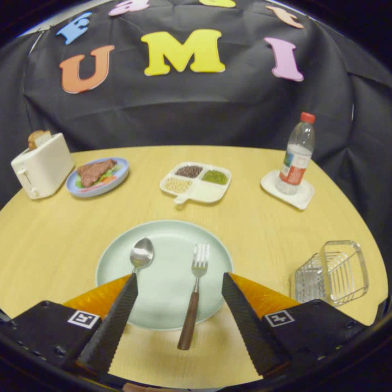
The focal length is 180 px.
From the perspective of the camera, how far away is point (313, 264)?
8.46 inches

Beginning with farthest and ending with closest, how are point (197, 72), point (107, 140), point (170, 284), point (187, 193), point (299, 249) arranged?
point (107, 140) > point (197, 72) > point (187, 193) > point (299, 249) > point (170, 284)

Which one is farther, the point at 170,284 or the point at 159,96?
the point at 159,96

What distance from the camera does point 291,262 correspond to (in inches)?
9.79

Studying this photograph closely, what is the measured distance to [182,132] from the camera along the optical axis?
0.745 meters

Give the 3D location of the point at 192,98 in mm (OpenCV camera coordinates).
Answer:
(-8, -476, 641)

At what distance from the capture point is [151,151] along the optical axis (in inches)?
26.88

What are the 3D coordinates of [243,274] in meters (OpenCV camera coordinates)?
(0.076, 0.138, 0.239)

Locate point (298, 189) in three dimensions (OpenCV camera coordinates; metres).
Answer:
(0.270, -0.020, 0.406)

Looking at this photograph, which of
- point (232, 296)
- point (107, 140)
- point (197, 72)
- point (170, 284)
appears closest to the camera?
point (232, 296)

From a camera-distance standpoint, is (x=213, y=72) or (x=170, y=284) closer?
(x=170, y=284)

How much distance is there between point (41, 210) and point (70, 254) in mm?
247

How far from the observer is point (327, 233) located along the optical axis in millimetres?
294

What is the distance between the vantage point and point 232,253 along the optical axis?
0.903ft

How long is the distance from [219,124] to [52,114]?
0.851 meters

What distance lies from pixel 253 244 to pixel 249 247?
0.011m

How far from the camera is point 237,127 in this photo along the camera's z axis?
0.725m

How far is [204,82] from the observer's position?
588 millimetres

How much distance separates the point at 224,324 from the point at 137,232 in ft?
0.740

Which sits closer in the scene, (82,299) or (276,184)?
(82,299)

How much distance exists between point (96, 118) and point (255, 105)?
734 millimetres

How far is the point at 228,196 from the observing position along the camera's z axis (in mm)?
412

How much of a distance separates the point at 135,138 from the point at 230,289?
80.5 cm
